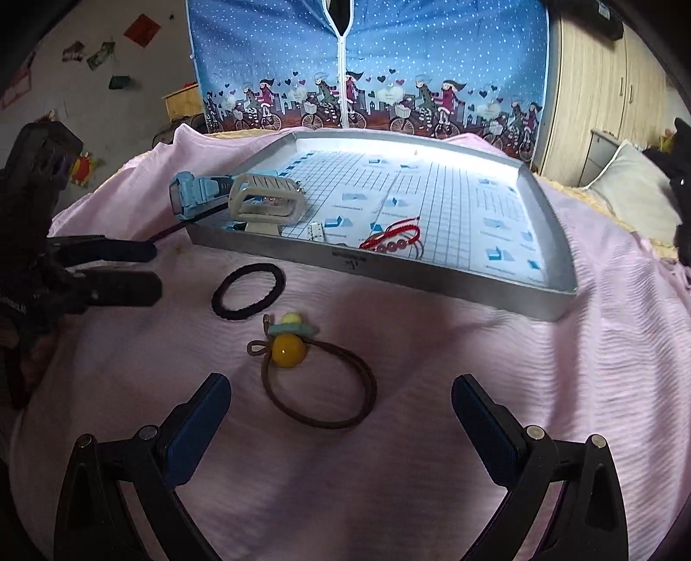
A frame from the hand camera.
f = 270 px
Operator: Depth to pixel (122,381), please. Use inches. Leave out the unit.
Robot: 4.6
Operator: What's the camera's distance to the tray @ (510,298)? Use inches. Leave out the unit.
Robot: 5.8
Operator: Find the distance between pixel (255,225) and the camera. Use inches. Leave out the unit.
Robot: 8.5
